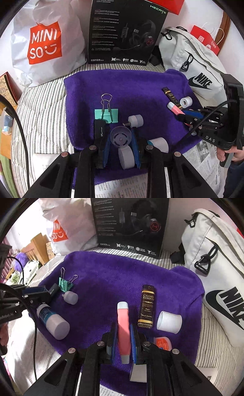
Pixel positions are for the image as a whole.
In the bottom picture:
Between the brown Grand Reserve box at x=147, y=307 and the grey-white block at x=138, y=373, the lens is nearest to the grey-white block.
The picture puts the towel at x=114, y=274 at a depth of 20.0 centimeters.
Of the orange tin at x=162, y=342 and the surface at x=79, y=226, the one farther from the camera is the surface at x=79, y=226.
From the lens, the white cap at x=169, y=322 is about 11.5 centimeters away.
